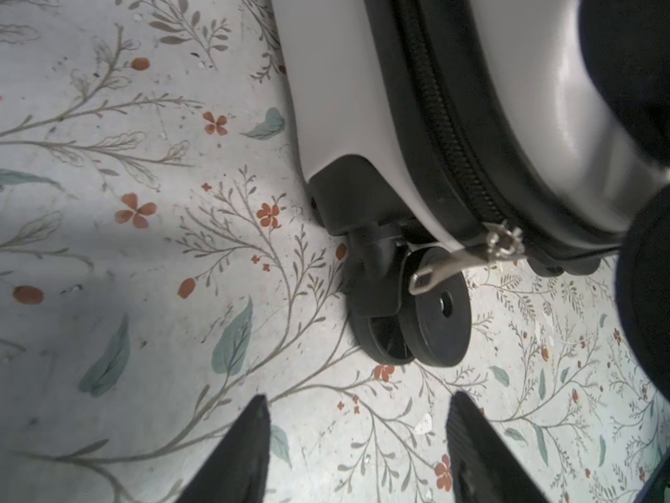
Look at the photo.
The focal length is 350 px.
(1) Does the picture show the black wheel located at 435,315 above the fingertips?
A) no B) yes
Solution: B
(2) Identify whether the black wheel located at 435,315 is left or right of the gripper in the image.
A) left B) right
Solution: B
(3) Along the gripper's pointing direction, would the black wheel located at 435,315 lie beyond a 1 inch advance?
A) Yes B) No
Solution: A
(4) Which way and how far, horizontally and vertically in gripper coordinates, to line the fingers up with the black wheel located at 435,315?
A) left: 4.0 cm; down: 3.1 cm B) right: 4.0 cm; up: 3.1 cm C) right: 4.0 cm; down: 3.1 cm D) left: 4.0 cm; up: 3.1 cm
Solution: C
